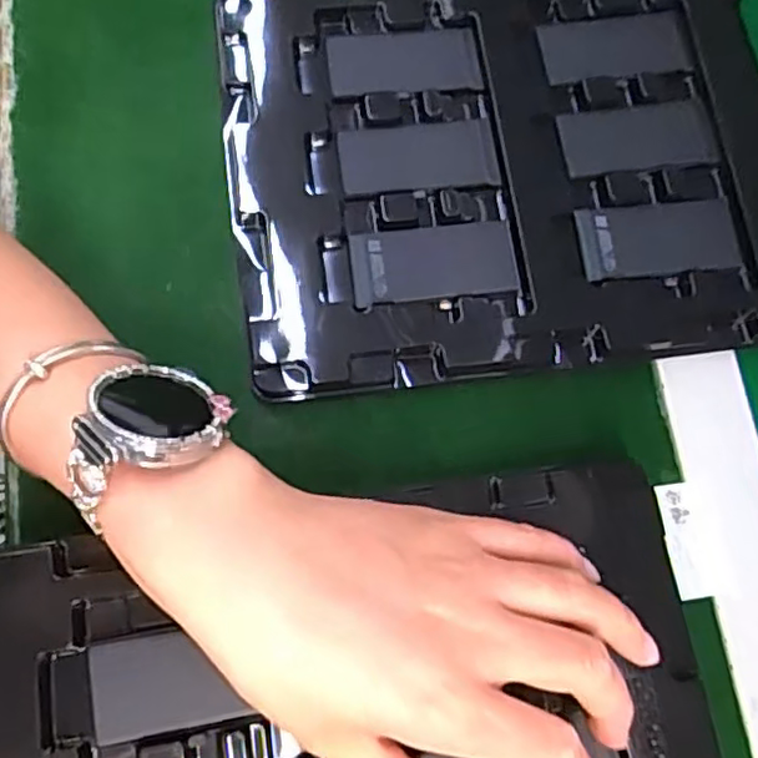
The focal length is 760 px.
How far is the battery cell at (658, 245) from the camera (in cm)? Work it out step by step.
Edges: (580, 247), (736, 234)
True size ≈ 7.6 cm
Apparent size = sqrt((736 - 580)^2 + (247 - 234)^2) = 157 px
Depth = focal length * true size / apparent size = 760 * 7.6 / 157 = 36.8 cm
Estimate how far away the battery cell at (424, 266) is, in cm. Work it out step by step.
Edges: (351, 272), (514, 255)
True size ≈ 7.6 cm
Apparent size = sqrt((514 - 351)^2 + (272 - 255)^2) = 164 px
Depth = focal length * true size / apparent size = 760 * 7.6 / 164 = 35.2 cm
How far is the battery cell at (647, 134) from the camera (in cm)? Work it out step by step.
Edges: (561, 147), (712, 131)
True size ≈ 7.7 cm
Apparent size = sqrt((712 - 561)^2 + (147 - 131)^2) = 152 px
Depth = focal length * true size / apparent size = 760 * 7.7 / 152 = 38.5 cm
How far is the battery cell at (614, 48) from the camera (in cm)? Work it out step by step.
Edges: (542, 57), (685, 41)
True size ≈ 7.5 cm
Apparent size = sqrt((685 - 542)^2 + (57 - 41)^2) = 144 px
Depth = focal length * true size / apparent size = 760 * 7.5 / 144 = 39.6 cm
